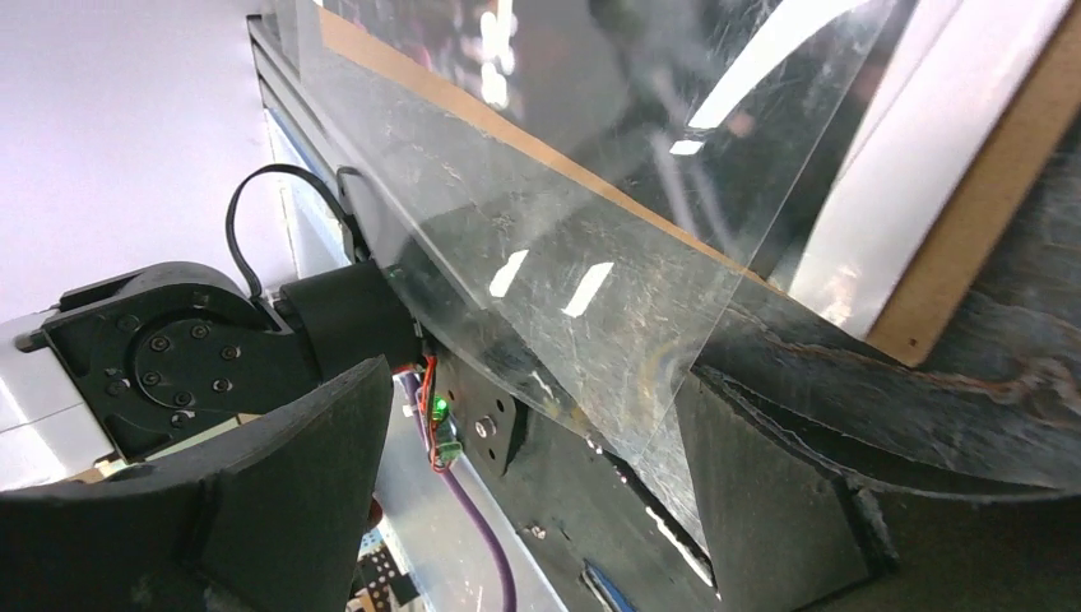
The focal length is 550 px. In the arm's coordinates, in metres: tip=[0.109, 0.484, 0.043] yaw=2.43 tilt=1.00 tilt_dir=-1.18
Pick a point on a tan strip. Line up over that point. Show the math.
Tan strip: pixel (1042, 114)
Where the gripper would land: (625, 331)
Gap right in the picture ≈ 0.078 m
Gap up in the picture ≈ 0.074 m
Picture right, in the arm's axes = (cos(yaw), sin(yaw)) = (cos(2.43), sin(2.43)) = (-0.757, 0.653)
Picture up, in the arm's axes = (-sin(yaw), cos(yaw)) = (-0.653, -0.757)
Move = gap right × picture right + gap up × picture up = 0.078 × (-0.757, 0.653) + 0.074 × (-0.653, -0.757) = (-0.107, -0.005) m
New position = tip + move = (0.109, 0.484) + (-0.107, -0.005) = (0.002, 0.479) m
Distance to move = √((-0.107)² + (-0.005)²) = 0.107 m
Already lined up (within 0.02 m)? 0.107 ≥ 0.02, so no
